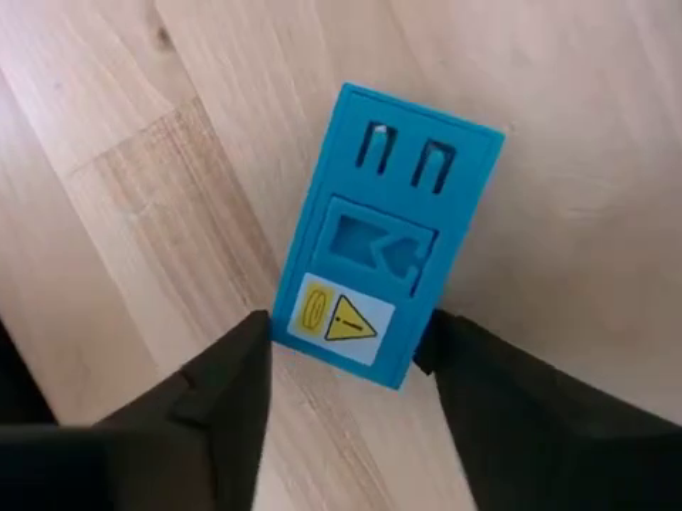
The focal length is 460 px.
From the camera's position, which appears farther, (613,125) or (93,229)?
(93,229)

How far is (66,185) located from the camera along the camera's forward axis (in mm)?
116

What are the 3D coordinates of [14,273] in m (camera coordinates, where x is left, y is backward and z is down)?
(0.091, -0.123, 0.005)

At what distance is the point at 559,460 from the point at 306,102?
0.083 m

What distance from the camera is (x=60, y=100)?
11.1 centimetres

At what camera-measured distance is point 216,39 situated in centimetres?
10.3

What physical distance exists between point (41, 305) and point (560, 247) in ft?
0.441

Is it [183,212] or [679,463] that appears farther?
[183,212]

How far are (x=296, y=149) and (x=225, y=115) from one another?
0.74 inches

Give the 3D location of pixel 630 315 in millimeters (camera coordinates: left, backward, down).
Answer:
(-63, -105, 13)

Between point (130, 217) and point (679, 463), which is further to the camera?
point (130, 217)

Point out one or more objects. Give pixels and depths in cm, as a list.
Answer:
- blue block (388,230): 9.1 cm

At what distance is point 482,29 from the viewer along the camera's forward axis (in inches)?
3.74

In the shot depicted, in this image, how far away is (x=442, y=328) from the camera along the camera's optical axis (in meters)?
0.099

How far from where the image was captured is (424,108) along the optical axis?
0.085 metres

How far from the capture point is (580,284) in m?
0.105

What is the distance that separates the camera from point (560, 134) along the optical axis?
0.098 metres

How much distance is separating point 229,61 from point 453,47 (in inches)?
1.94
